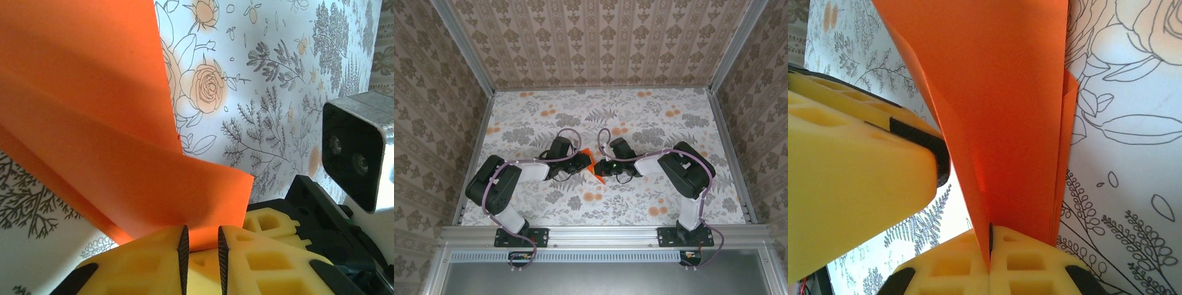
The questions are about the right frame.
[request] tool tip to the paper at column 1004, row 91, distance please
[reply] 2.2 inches
